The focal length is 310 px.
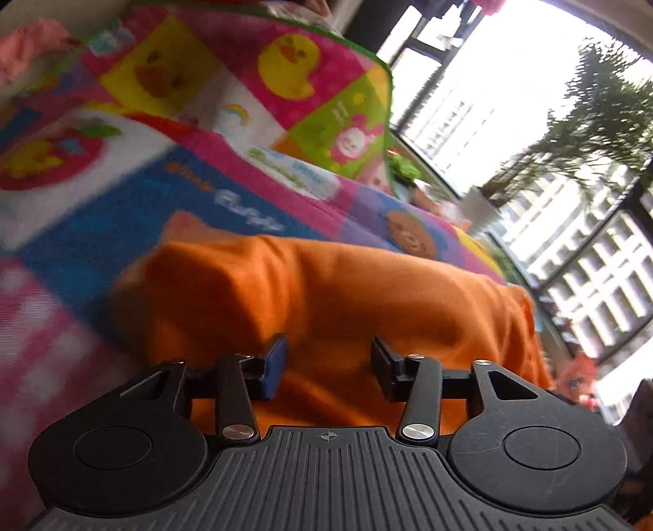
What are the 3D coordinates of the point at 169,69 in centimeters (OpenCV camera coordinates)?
(-29.8, -38.0, 42.9)

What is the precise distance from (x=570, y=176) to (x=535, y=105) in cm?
72.8

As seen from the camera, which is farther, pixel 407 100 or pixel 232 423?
pixel 407 100

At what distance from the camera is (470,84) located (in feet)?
6.860

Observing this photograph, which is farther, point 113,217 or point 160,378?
point 113,217

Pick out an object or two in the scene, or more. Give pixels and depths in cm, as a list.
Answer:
- orange fleece garment (347, 294): 16.4 cm
- colourful play mat (203, 191): 24.5 cm
- potted plant (482, 208): 164.9 cm

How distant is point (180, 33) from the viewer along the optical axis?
1.313 feet

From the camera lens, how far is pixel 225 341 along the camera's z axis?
12.7cm

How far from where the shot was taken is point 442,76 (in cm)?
228.1

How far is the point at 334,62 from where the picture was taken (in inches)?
18.48

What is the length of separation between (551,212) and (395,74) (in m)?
2.140

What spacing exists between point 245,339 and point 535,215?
2.301 m

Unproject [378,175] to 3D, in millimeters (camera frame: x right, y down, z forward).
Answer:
(121, -223, 693)

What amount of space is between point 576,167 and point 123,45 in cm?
215.2

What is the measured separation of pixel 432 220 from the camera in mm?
461

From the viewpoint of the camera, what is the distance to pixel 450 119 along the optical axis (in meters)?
2.324

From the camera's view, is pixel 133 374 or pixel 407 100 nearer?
pixel 133 374

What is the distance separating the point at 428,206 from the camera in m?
2.002
